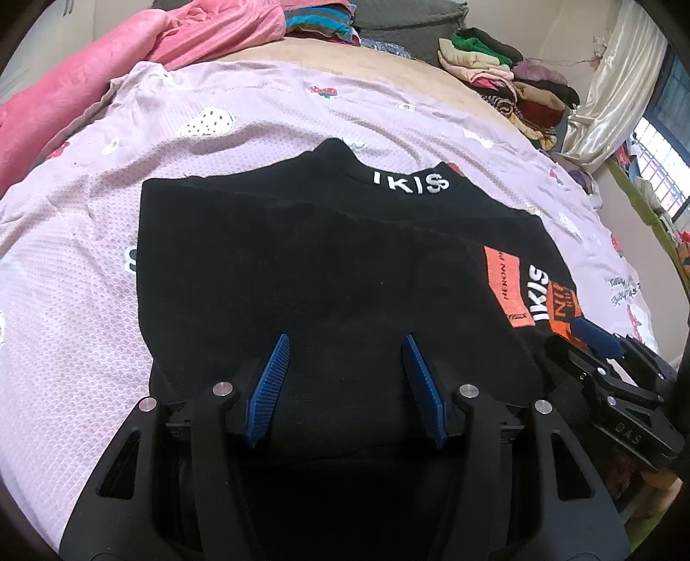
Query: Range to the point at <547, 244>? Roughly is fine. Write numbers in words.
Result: twenty-four centimetres
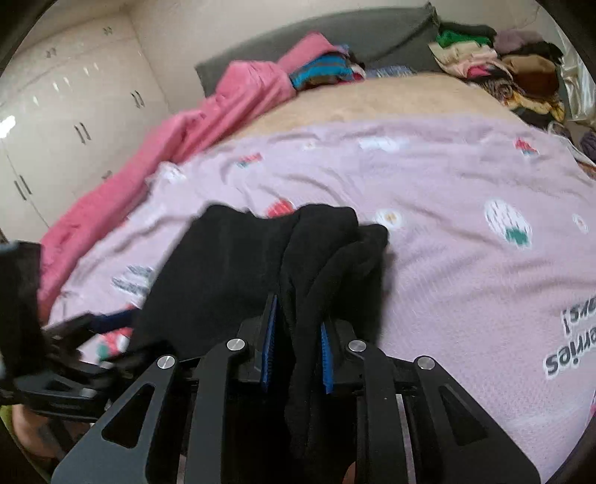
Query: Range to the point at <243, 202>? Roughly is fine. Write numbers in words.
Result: thirty-four centimetres
